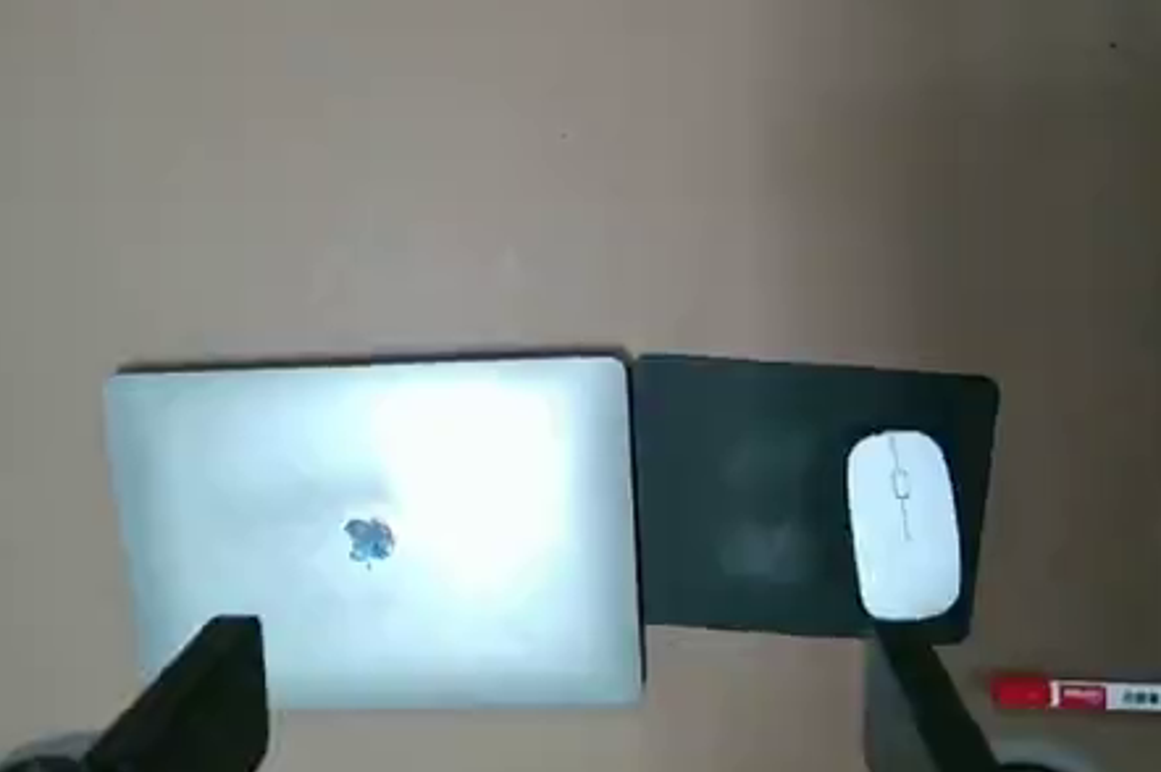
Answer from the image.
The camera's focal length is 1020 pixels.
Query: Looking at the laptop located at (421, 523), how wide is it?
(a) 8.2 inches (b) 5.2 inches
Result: a
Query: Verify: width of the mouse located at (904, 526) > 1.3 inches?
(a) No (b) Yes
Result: b
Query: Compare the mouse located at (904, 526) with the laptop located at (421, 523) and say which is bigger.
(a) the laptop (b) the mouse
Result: a
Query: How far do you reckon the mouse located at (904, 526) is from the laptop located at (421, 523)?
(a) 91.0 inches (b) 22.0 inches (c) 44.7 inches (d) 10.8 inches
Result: d
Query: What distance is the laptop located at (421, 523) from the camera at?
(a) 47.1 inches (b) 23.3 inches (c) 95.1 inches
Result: b
